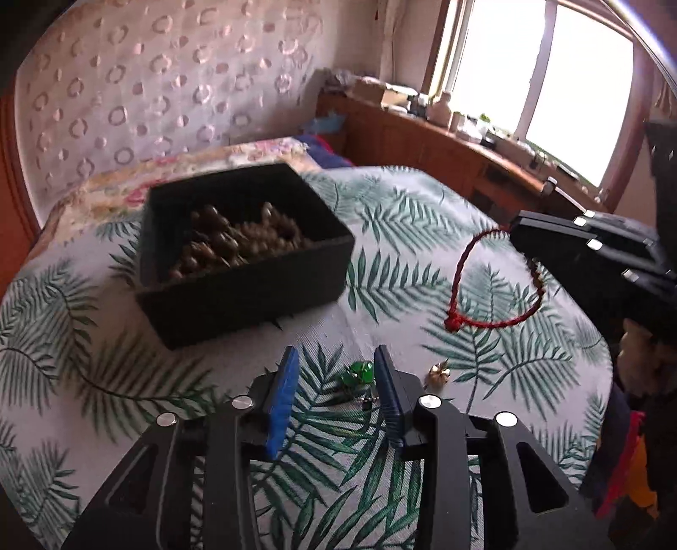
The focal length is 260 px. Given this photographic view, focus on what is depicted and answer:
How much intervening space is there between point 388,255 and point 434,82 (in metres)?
1.970

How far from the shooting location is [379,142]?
1.498 meters

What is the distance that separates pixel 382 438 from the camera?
128mm

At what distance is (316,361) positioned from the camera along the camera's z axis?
15.6 cm

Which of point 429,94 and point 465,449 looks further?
point 429,94

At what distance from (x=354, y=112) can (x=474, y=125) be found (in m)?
0.837

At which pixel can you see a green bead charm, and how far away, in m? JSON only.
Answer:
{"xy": [360, 374], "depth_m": 0.143}

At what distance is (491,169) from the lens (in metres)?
1.009

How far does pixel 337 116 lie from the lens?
5.216ft

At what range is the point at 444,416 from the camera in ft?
0.220

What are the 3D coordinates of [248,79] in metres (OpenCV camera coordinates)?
(-0.654, -1.518, 1.357)

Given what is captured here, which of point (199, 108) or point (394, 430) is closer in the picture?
point (394, 430)

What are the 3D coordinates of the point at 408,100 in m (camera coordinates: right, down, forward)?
(0.494, -1.311, 1.418)

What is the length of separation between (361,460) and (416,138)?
5.134 feet

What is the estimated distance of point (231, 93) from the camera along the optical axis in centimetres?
138.0

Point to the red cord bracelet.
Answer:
(457, 275)

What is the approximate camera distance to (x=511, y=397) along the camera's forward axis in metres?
0.153

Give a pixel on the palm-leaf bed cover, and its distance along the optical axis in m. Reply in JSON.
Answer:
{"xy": [423, 236], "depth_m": 0.272}

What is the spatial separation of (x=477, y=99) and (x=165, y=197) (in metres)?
1.988

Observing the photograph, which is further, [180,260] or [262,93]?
[262,93]
